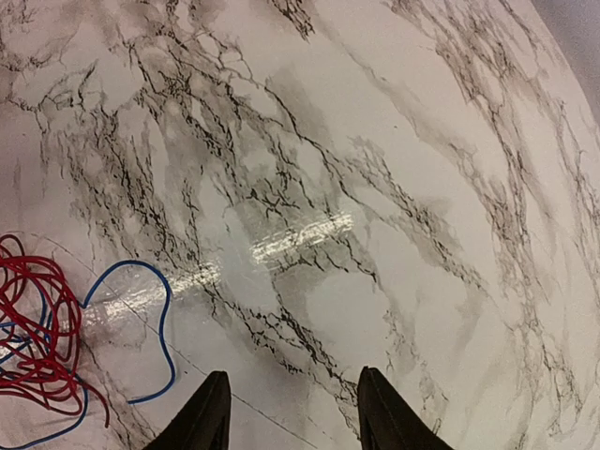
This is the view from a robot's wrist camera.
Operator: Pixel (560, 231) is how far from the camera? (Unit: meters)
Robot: 0.200 meters
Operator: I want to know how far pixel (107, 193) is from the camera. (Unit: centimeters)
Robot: 14.9 centimeters
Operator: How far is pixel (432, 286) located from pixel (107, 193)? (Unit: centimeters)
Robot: 18.6 centimeters
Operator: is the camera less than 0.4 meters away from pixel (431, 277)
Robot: yes
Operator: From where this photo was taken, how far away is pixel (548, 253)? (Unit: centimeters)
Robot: 19.5 centimeters
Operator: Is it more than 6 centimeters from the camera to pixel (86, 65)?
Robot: yes
